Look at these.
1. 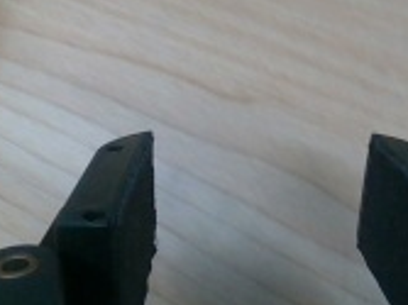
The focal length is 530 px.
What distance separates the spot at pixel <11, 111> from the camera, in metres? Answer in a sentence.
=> Relative to the camera, the spot at pixel <11, 111> sits at a depth of 0.143 m.
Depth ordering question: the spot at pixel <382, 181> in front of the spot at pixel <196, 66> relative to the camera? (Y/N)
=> Y
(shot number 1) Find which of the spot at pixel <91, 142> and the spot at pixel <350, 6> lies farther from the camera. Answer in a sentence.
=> Of the spot at pixel <91, 142> and the spot at pixel <350, 6>, the one sitting further away is the spot at pixel <350, 6>.
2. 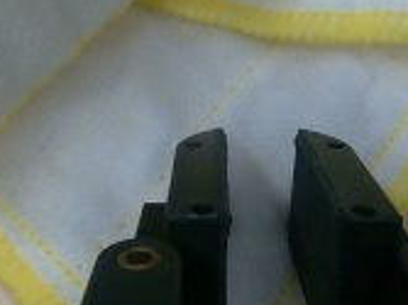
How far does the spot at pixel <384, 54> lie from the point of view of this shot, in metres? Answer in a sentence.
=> Looking through the camera, the spot at pixel <384, 54> is about 0.110 m away.
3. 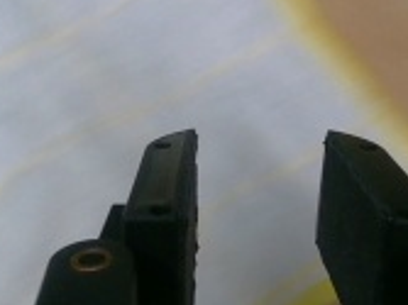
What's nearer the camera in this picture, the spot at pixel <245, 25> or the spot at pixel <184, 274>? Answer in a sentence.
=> Of the two, the spot at pixel <245, 25> and the spot at pixel <184, 274>, the one nearest the camera is the spot at pixel <184, 274>.
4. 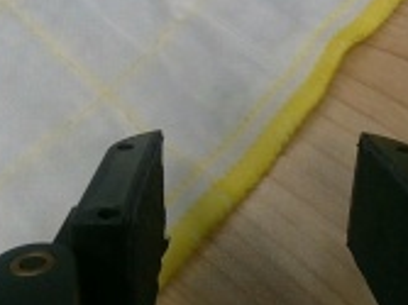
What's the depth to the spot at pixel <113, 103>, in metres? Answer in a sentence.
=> In camera coordinates, the spot at pixel <113, 103> has a depth of 0.140 m.
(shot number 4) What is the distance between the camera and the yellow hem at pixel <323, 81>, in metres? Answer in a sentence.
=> The estimated depth of the yellow hem at pixel <323, 81> from the camera is 0.136 m.
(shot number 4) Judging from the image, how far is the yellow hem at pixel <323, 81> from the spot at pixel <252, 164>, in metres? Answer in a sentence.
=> A straight line from the yellow hem at pixel <323, 81> to the spot at pixel <252, 164> would be 0.030 m long.
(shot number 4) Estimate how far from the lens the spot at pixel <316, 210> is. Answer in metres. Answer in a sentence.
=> In camera coordinates, the spot at pixel <316, 210> has a depth of 0.122 m.
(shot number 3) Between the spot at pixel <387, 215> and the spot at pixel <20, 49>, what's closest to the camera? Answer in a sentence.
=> Between the spot at pixel <387, 215> and the spot at pixel <20, 49>, the one more in the foreground is the spot at pixel <387, 215>.
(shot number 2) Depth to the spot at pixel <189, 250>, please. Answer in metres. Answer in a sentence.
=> Relative to the camera, the spot at pixel <189, 250> sits at a depth of 0.074 m.
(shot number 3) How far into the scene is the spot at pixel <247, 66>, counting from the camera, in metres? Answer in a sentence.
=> From the look of it, the spot at pixel <247, 66> is 0.201 m from the camera.
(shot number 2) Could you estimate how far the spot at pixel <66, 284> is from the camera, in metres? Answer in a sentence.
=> Looking through the camera, the spot at pixel <66, 284> is about 0.092 m away.
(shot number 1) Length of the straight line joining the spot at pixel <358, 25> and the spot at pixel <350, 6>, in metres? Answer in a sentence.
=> The spot at pixel <350, 6> lies at a distance from the spot at pixel <358, 25> of about 0.008 m.
